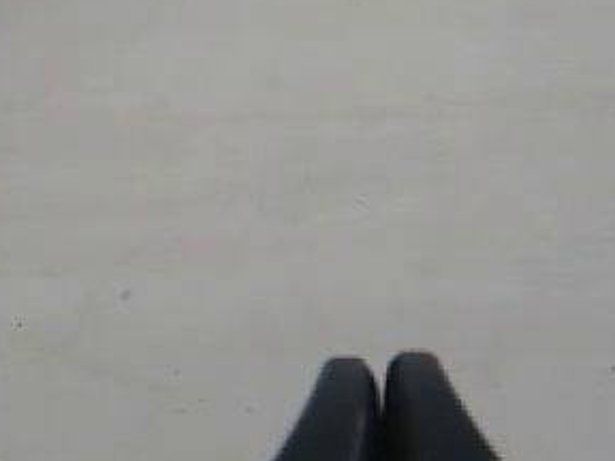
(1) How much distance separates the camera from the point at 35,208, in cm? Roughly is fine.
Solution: It's 46 cm away.
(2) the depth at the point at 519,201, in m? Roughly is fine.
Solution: Maybe 0.42 m.
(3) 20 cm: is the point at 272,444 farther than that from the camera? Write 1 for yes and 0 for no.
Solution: 1
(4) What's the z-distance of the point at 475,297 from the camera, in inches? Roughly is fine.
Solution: I'd estimate 15 in.
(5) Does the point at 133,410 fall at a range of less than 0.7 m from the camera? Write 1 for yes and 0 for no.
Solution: 1
